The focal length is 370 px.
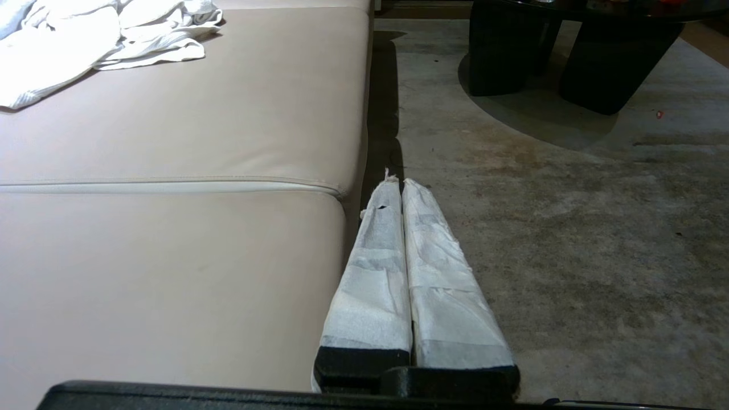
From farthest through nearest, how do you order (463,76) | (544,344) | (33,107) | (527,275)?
(463,76) → (527,275) → (544,344) → (33,107)

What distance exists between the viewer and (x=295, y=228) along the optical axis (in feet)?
1.38

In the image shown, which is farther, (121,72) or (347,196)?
(121,72)

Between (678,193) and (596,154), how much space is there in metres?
0.24

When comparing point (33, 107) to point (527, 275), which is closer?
point (33, 107)

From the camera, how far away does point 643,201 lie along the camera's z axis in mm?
1040

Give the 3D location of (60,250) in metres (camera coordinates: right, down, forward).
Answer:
(-0.334, 0.045, 0.406)

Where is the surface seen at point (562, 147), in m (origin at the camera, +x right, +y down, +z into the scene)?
(0.663, -0.207, 1.223)

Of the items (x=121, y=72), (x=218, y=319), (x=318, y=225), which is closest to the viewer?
(x=218, y=319)

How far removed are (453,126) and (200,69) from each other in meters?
0.90

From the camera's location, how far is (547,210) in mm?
1029

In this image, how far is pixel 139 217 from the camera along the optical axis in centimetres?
43.9

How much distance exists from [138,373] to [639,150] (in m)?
1.45

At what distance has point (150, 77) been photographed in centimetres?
69.6

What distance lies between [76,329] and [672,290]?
43.68 inches

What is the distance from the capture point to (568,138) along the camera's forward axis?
127.2cm

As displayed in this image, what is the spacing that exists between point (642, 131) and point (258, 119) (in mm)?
1335

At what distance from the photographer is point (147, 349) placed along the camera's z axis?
32.5 centimetres

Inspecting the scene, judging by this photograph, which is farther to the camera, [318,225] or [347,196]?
[347,196]

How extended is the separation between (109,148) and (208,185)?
199mm

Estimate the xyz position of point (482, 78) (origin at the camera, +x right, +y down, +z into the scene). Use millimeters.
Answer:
(476, -520, 1469)

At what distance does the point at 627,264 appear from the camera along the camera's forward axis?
2.956ft

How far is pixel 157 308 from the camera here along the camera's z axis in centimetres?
35.2
